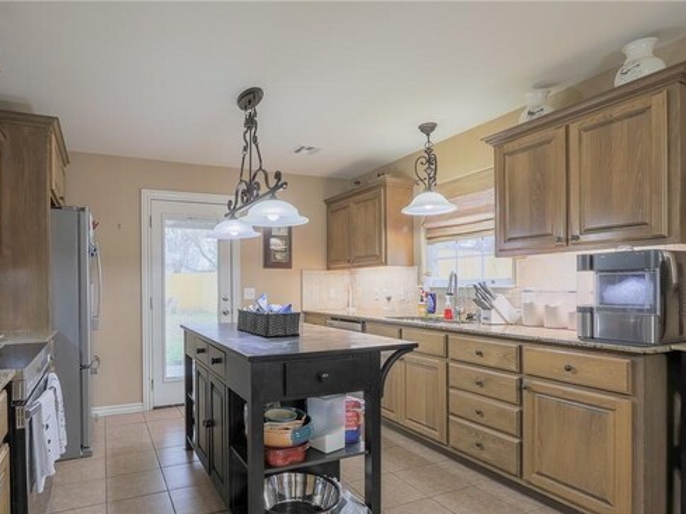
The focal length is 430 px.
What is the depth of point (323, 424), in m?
2.025
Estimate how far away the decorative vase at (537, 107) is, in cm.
276.4
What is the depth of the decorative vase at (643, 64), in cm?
219.3
